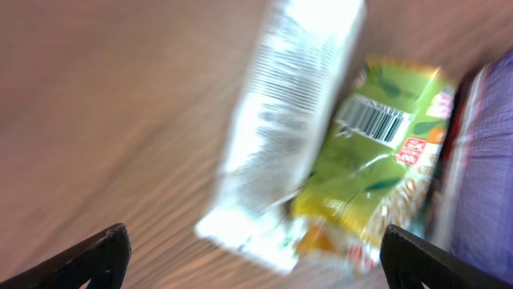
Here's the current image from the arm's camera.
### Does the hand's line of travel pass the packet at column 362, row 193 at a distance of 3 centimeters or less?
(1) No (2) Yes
(1) No

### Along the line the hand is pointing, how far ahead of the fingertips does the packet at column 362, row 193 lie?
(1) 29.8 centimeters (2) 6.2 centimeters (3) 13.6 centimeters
(2) 6.2 centimeters

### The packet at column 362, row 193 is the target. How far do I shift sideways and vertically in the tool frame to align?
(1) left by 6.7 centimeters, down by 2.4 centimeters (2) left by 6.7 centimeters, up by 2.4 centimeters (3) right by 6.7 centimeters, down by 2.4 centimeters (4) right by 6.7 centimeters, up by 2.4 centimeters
(3) right by 6.7 centimeters, down by 2.4 centimeters

